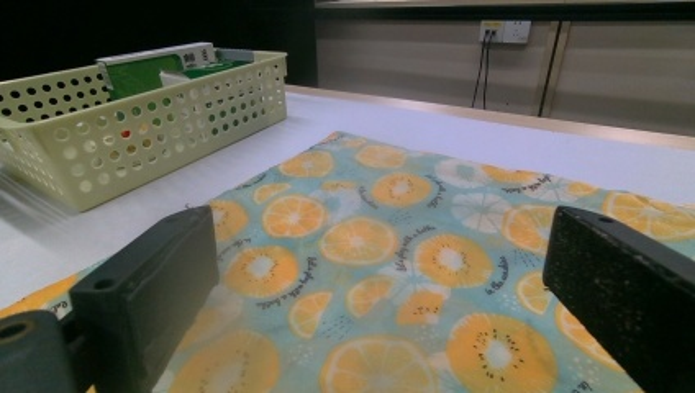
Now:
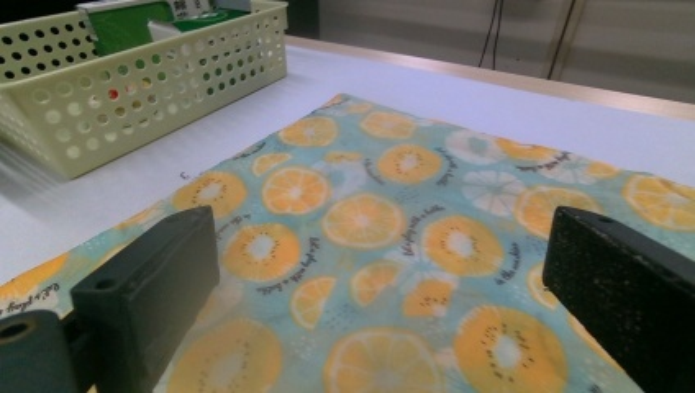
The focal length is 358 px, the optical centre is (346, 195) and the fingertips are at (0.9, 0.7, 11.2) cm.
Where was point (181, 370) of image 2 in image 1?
[182, 379]
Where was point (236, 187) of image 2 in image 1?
[238, 214]
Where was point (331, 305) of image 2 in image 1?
[328, 317]
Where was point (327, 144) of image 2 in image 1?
[323, 175]
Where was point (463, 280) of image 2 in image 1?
[454, 291]
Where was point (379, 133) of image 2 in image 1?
[373, 164]
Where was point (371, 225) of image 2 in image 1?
[365, 244]
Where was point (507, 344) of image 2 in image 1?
[498, 347]
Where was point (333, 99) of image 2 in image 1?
[330, 136]
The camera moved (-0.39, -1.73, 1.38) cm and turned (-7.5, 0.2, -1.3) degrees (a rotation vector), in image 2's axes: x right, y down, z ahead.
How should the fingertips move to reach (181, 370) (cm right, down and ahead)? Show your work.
Match in image 1: (182, 379)
Lens distortion: small
With the camera's turn undone = (182, 379) rotated by (7.5, -0.2, 1.3) degrees = (186, 320)
Shift in y = 320 - 370 = -50 px
Pixels from centre = 320 - 195 = 125 px
Depth = (focal length * move down - pixels from centre * move ahead) / shift = (358 * (-1.73) - 125 * 1.38) / (-50) = (-619.34 - 172.5) / (-50) = -791.84 / (-50) = 15.8 cm
Right of the camera = (x - centre x) * depth / focal length = (181 - 346) * 15.8 / 358 = -7.3 cm
Down from the camera = (y - centre y) * depth / focal length = (370 - 195) * 15.8 / 358 = 7.7 cm
From the fingertips = (right, down, depth) - fingertips = (-7.3, 7.7, 15.8) - (0.9, 0.7, 11.2) = (-8.2, 7.0, 4.6) cm
If I closed now, would that point be between the fingertips? no
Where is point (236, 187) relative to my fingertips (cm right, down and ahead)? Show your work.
Match in image 1: (238, 214)
Lens distortion: small
With the camera's turn undone = (238, 214) rotated by (7.5, -0.2, 1.3) degrees = (237, 165)
Shift in y = 165 - 187 = -22 px
Pixels from centre = 165 - 195 = -30 px
Depth = (focal length * move down - pixels from centre * move ahead) / shift = (358 * (-1.73) - (-30) * 1.38) / (-22) = (-619.34 - (-41.4)) / (-22) = -577.94 / (-22) = 26.3 cm
Right of the camera = (x - centre x) * depth / focal length = (236 - 346) * 26.3 / 358 = -8.1 cm
Down from the camera = (y - centre y) * depth / focal length = (187 - 195) * 26.3 / 358 = -0.6 cm
From the fingertips = (right, down, depth) - fingertips = (-8.1, -0.6, 26.3) - (0.9, 0.7, 11.2) = (-9.0, -1.3, 15.1) cm
If I closed now, would that point be between the fingertips? no
